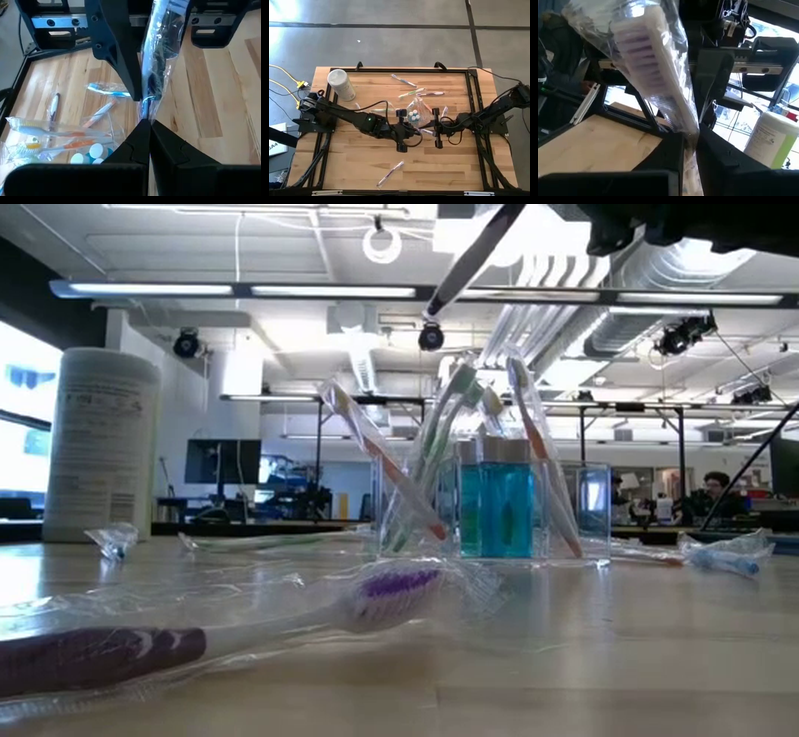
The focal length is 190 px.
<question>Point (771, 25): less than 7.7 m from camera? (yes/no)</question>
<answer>yes</answer>
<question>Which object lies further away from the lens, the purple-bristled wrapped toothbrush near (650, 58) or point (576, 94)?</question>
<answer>point (576, 94)</answer>
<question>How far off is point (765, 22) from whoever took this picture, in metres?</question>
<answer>3.18</answer>
